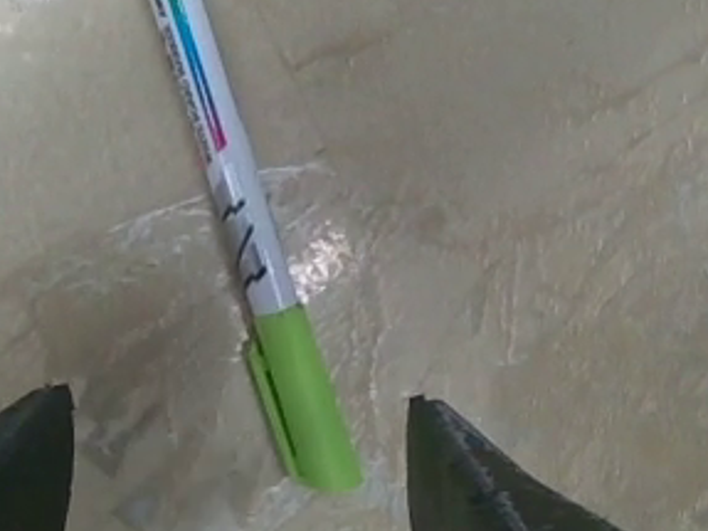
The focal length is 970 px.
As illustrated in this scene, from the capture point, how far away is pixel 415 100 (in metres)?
0.22

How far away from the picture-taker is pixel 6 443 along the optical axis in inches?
4.45

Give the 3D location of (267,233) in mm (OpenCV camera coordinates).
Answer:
(-18, -7, 201)

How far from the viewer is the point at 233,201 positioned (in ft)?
0.65

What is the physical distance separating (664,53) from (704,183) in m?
0.04

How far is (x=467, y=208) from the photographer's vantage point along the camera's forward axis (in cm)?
22.5

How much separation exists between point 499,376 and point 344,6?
0.305 ft

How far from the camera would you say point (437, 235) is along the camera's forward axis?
0.22 m

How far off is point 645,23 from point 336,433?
0.12 meters

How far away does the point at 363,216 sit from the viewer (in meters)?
0.22

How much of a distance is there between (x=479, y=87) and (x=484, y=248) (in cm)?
3.7

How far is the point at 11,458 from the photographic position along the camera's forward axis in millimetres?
112

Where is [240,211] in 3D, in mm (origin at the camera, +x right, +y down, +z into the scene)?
(-24, -11, 199)

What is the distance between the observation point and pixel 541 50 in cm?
22.9

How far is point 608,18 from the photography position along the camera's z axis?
9.25 inches

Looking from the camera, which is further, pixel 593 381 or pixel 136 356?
pixel 593 381

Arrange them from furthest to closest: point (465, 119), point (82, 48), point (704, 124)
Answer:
1. point (704, 124)
2. point (465, 119)
3. point (82, 48)

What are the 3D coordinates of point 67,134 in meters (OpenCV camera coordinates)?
(-0.058, -0.027, 0.192)

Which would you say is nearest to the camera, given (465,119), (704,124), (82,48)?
(82,48)

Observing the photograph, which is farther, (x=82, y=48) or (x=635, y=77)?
(x=635, y=77)

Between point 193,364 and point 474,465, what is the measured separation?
0.10 metres

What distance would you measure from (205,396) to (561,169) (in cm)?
10.0

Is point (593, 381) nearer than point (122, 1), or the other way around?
point (122, 1)
